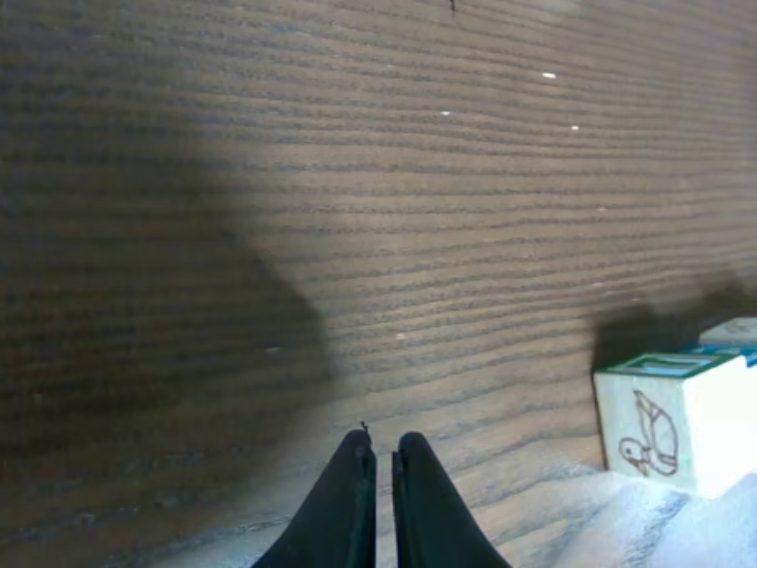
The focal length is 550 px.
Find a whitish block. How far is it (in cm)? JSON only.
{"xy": [665, 393], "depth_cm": 14.3}
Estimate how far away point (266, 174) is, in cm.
11.3
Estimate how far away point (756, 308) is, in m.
0.22
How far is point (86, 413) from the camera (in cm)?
9.2
